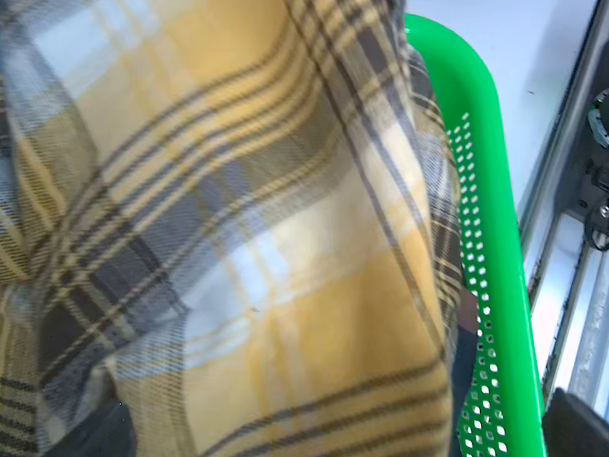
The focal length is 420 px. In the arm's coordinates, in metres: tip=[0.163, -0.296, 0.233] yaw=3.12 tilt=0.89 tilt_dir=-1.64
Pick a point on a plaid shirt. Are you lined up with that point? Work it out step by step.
Plaid shirt: at (180, 196)
Spot straight below the gripper: (323, 393)
Offset right in the image ≈ -0.050 m
Offset up in the image ≈ 0.057 m
Image right, in the arm's axes = (cos(yaw), sin(yaw)) = (cos(3.12), sin(3.12)) = (-1.000, 0.022)
Image up, in the arm's axes = (-sin(yaw), cos(yaw)) = (-0.022, -1.000)
Move = offset right * image right + offset up * image up = -0.050 * (-1.000, 0.022) + 0.057 * (-0.022, -1.000) = (0.049, -0.058) m
Target = tip + move = (0.163, -0.296) + (0.049, -0.058) = (0.212, -0.354) m
Length of the move = sqrt(0.049^2 + (-0.058)^2) = 0.076 m
Lined up (within 0.02 m)? 0.076 >= 0.02, so no
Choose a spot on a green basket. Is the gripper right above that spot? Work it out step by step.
Green basket: at (502, 444)
Spot straight below the gripper: (323, 393)
Offset right in the image ≈ 0.094 m
Offset up in the image ≈ -0.022 m
Image right, in the arm's axes = (cos(yaw), sin(yaw)) = (cos(3.12), sin(3.12)) = (-1.000, 0.022)
Image up, in the arm's axes = (-sin(yaw), cos(yaw)) = (-0.022, -1.000)
Move = offset right * image right + offset up * image up = 0.094 * (-1.000, 0.022) + (-0.022) * (-0.022, -1.000) = (-0.094, 0.024) m
Target = tip + move = (0.163, -0.296) + (-0.094, 0.024) = (0.069, -0.272) m
Length of the move = sqrt((-0.094)^2 + 0.024^2) = 0.097 m
Lined up (within 0.02 m)? 0.097 >= 0.02, so no
